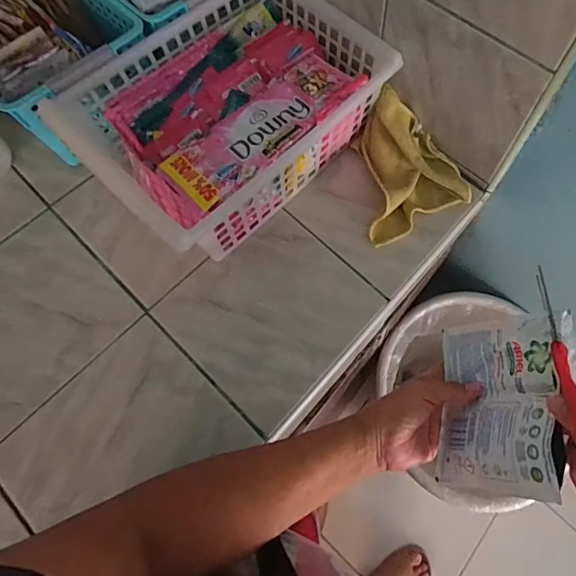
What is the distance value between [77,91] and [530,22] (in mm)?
483

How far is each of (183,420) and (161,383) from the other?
46 millimetres

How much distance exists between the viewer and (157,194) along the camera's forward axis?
56.0cm

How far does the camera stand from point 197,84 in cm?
57.6

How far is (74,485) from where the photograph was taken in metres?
0.51

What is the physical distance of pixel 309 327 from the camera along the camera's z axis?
21.31 inches

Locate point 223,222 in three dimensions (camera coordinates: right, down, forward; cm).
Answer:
(-6.5, -7.3, 49.2)

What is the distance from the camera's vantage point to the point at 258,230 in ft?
1.92

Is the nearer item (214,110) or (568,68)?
(568,68)

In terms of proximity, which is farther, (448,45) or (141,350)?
(141,350)

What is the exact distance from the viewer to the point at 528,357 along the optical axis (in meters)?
0.38

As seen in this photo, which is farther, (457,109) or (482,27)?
(457,109)

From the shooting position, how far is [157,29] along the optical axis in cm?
54.6

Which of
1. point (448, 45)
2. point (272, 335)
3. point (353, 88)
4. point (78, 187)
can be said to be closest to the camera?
point (448, 45)

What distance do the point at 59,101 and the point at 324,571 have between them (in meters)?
0.53

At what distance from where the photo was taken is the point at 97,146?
0.58m

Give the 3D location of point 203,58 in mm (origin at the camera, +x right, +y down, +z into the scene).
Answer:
(-109, -301, 579)

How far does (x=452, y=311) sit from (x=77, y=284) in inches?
22.33

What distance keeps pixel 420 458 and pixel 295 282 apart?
0.777 ft

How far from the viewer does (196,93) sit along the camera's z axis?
22.56 inches

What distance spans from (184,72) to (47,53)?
16.1cm

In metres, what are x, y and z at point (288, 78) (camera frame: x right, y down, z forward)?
(0.001, -0.263, 0.544)

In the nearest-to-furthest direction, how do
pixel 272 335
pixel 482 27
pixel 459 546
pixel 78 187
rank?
pixel 482 27, pixel 272 335, pixel 78 187, pixel 459 546
